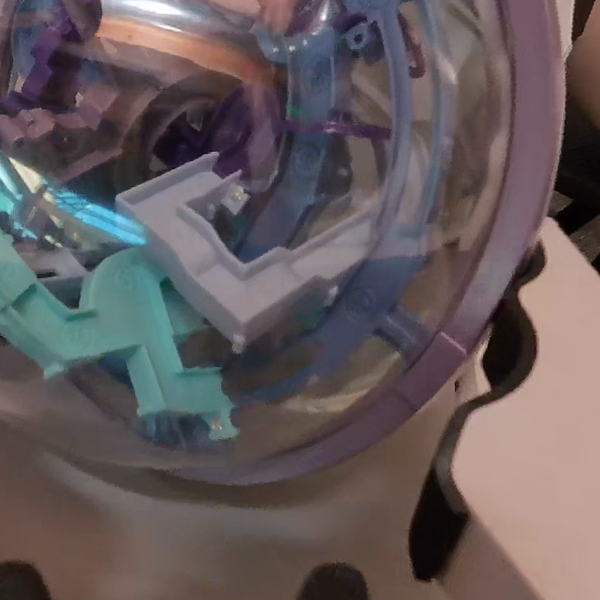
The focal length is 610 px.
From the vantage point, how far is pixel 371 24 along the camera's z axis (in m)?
0.10

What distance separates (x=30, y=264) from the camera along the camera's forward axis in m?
0.09

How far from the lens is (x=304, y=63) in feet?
0.33

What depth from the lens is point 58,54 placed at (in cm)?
9.2

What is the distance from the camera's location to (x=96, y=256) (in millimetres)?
94

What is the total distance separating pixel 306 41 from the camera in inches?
3.90

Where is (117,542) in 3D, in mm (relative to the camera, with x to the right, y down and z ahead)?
(-55, 70, 178)

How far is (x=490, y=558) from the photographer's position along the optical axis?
0.07m

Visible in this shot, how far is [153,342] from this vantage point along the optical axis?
9.8 centimetres

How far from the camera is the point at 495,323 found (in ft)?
0.36
